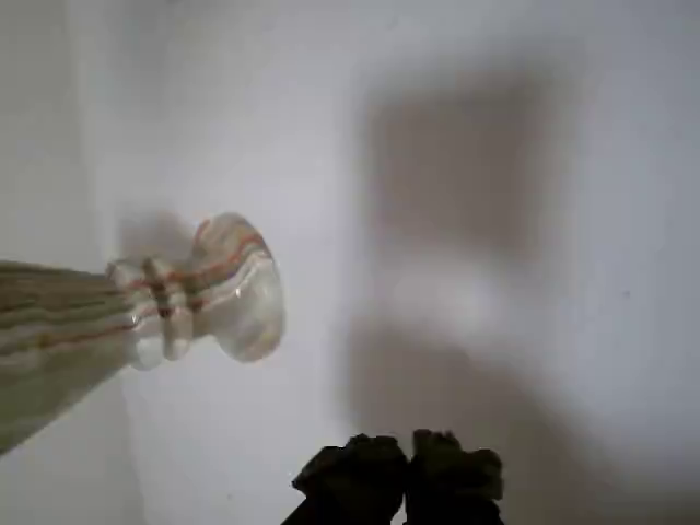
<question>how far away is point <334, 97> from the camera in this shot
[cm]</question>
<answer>around 13.4 cm</answer>
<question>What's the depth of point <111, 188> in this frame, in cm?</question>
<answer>around 31.3 cm</answer>
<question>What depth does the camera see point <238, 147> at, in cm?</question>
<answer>around 18.0 cm</answer>
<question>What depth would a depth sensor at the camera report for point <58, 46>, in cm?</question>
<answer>around 30.8 cm</answer>
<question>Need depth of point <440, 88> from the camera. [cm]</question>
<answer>around 10.8 cm</answer>
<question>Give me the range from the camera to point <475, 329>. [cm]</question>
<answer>around 12.0 cm</answer>
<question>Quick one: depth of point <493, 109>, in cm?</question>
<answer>around 10.0 cm</answer>
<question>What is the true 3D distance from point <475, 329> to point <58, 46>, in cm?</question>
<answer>around 38.5 cm</answer>
